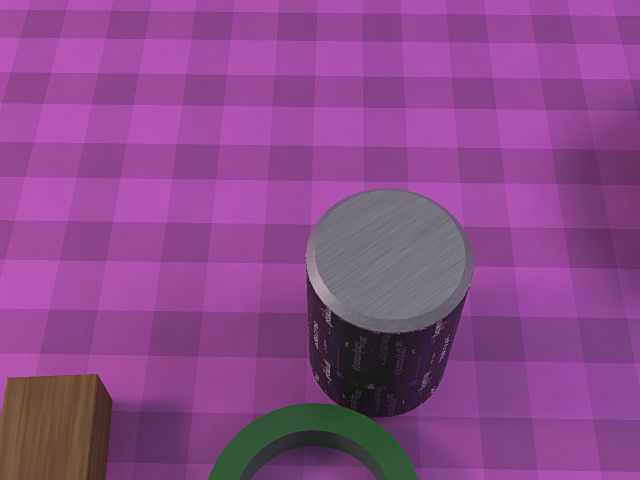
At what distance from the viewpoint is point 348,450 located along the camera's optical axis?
0.44 metres

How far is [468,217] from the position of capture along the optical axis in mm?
518

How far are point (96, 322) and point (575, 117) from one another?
326 millimetres

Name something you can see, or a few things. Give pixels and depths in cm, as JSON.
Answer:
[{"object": "can", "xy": [384, 299], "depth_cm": 36.4}]

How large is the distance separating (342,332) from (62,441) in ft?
0.48

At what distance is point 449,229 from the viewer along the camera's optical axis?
38.3cm

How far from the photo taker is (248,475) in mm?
426

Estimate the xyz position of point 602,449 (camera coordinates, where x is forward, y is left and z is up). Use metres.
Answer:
(0.442, -0.145, -0.108)

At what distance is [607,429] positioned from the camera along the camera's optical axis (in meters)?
0.45

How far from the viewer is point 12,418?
0.41m

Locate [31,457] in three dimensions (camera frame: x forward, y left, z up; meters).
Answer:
(0.404, 0.135, -0.102)

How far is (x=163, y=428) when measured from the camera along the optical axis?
0.45 meters

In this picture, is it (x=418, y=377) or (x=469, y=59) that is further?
(x=469, y=59)

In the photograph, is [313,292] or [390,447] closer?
[313,292]

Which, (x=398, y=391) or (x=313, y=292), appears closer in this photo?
(x=313, y=292)

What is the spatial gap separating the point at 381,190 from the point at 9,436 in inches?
8.32

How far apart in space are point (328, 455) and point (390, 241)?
129mm

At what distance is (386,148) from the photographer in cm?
54.5
